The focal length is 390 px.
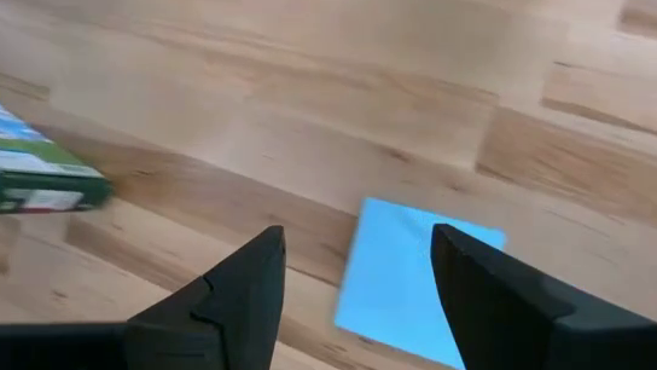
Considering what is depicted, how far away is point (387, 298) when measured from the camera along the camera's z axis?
8.51 inches

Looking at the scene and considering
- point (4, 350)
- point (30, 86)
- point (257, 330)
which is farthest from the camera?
point (30, 86)

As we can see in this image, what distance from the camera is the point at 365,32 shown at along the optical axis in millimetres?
225

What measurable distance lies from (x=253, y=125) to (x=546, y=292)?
20.2cm

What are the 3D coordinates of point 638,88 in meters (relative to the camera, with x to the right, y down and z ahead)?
(0.155, -0.048, 0.194)

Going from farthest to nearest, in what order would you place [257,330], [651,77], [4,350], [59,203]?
[59,203], [651,77], [257,330], [4,350]

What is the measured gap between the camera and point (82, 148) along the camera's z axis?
273 mm

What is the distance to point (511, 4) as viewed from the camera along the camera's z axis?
0.207 metres

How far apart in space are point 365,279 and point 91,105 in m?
0.222

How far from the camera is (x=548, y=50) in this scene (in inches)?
8.00

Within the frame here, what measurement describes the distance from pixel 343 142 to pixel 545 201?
11.2cm

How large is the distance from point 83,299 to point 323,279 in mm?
173

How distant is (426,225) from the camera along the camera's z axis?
8.26 inches

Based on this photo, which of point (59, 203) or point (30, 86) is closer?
point (59, 203)

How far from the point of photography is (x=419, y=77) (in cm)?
21.8

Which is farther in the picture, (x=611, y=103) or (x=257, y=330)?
(x=611, y=103)

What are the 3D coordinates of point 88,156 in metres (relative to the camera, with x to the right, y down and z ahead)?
(-0.167, -0.020, 0.271)

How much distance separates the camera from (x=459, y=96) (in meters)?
0.213

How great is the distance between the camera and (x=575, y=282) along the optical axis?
0.199 m

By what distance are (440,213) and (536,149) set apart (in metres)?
0.060

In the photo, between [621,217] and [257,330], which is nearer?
[257,330]

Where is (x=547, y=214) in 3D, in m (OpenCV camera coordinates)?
(0.113, 0.015, 0.203)

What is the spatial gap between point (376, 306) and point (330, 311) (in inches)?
1.11
